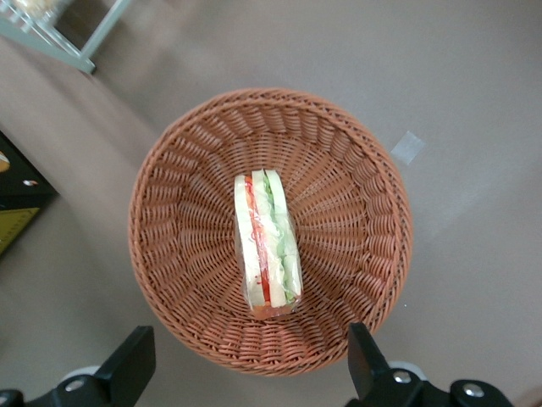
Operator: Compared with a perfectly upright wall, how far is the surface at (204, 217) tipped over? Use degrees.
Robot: 84 degrees
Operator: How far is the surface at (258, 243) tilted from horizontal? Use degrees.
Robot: 39 degrees
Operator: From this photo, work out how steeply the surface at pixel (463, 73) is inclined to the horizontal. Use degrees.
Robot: 0 degrees
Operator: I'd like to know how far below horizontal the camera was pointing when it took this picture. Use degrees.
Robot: 81 degrees
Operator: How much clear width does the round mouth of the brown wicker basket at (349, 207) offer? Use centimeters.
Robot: 27 centimetres
